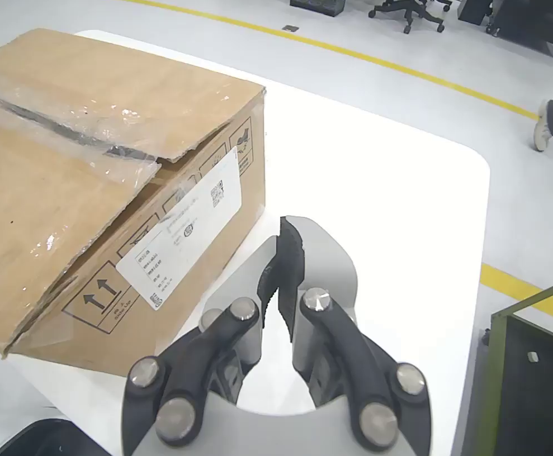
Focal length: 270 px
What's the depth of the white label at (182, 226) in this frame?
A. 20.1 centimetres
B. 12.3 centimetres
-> A. 20.1 centimetres
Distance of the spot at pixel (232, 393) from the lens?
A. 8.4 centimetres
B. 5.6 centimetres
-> A. 8.4 centimetres
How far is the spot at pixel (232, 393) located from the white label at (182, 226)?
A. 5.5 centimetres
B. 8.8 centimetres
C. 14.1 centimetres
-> C. 14.1 centimetres
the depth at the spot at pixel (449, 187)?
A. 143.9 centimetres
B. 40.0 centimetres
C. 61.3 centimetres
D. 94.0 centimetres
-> B. 40.0 centimetres
